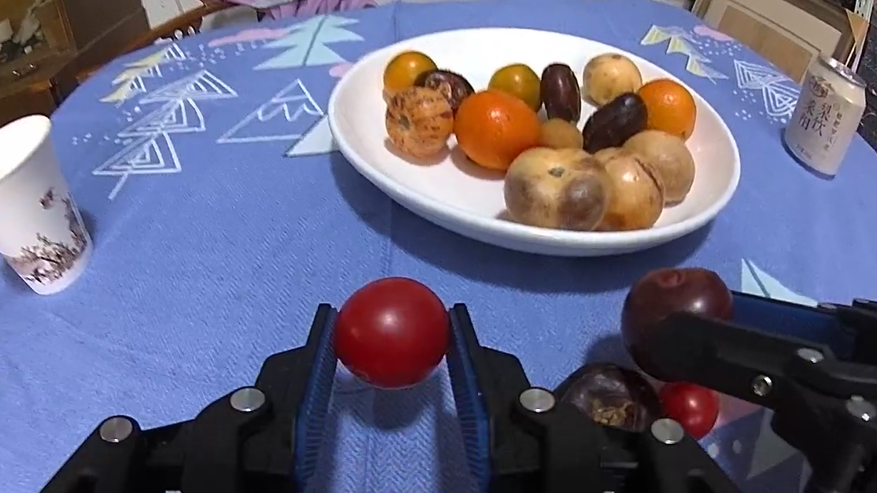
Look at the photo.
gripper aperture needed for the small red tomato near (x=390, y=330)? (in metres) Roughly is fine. About 0.03 m.
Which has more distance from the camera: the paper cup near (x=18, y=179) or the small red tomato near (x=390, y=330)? The paper cup.
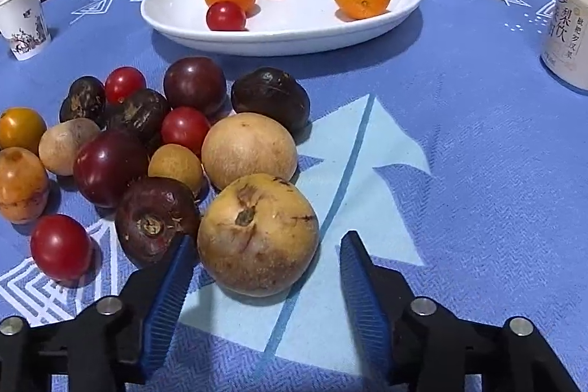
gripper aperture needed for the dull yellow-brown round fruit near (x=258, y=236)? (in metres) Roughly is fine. About 0.04 m.
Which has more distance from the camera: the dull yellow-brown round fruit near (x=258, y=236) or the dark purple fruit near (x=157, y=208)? The dark purple fruit.
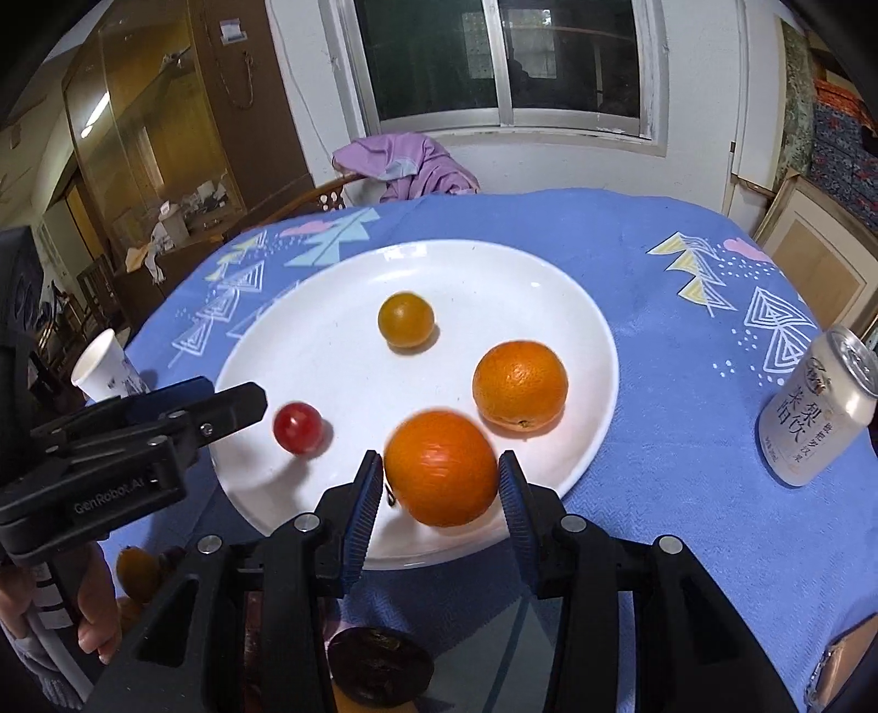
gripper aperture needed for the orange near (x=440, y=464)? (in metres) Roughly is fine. About 0.04 m.
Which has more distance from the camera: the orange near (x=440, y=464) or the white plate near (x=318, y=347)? The white plate.
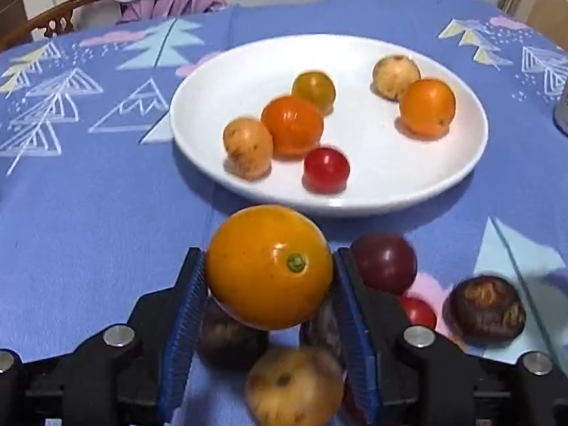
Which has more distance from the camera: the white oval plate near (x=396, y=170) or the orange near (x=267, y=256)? The white oval plate.
